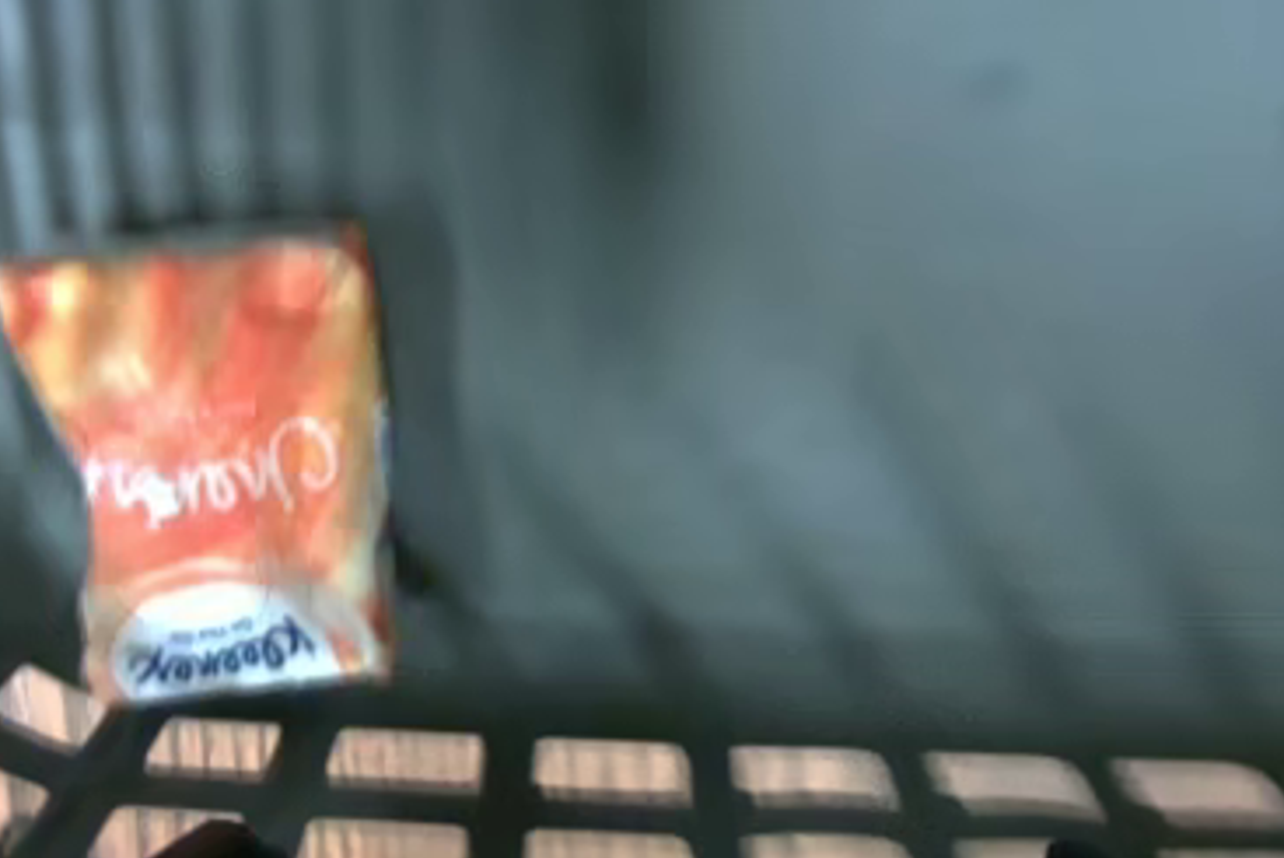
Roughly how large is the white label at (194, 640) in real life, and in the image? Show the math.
Physical size: about 3.4 cm
Opposite edges: (114, 650), (313, 627)
Size in the image = sqrt((313 - 114)^2 + (650 - 627)^2) = 200 px
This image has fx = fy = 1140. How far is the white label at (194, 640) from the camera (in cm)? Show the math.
Depth = focal length * physical size / size in the image = 1140 * 3.4 / 200 = 19.4 cm
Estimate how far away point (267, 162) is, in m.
0.200
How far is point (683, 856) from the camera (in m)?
0.192
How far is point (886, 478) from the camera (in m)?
0.226
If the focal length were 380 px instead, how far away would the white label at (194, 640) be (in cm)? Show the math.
Depth = focal length * physical size / size in the image = 380 * 3.4 / 200 = 6.5 cm
